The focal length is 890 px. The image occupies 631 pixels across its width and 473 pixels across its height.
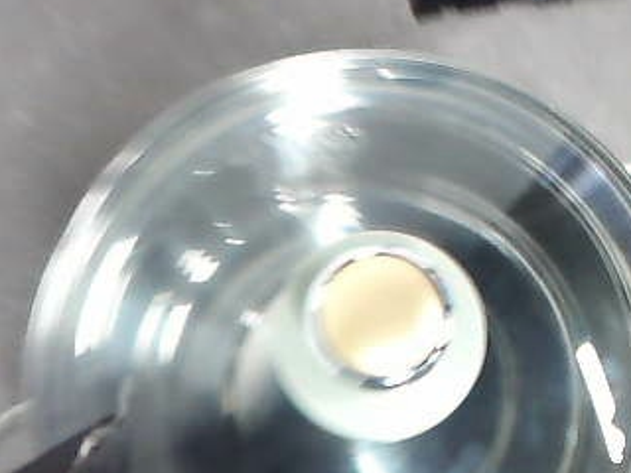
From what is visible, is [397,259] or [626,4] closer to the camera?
[397,259]

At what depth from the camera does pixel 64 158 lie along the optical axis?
0.511 metres

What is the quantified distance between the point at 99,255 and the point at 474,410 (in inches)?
7.36

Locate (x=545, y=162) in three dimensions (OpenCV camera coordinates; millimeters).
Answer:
(94, -30, 360)

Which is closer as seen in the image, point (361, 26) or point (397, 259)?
point (397, 259)

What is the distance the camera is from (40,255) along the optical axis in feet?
1.625

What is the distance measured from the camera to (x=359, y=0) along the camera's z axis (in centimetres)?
53.0

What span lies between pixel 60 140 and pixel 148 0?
97mm

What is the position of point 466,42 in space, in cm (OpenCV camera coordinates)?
(8.8, -11.5, 51.9)

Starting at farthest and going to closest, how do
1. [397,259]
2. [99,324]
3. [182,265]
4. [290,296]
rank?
[182,265] > [99,324] > [290,296] > [397,259]

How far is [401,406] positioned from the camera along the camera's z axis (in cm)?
29.1

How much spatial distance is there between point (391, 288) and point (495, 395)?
0.555 ft

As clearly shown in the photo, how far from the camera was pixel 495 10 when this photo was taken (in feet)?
1.720

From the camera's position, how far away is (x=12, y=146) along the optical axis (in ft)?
1.688

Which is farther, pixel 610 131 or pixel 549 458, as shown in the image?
pixel 610 131

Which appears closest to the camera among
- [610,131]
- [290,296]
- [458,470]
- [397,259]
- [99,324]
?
[397,259]

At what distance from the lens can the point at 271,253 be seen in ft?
1.403

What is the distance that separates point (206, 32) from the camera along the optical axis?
1.734ft

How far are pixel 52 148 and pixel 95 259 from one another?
180 millimetres

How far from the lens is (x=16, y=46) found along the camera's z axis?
0.531 metres

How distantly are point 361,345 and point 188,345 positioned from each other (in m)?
0.158

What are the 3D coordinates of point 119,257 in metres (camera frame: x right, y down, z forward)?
(-0.075, 0.008, 0.360)

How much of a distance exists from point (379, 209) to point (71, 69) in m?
0.207
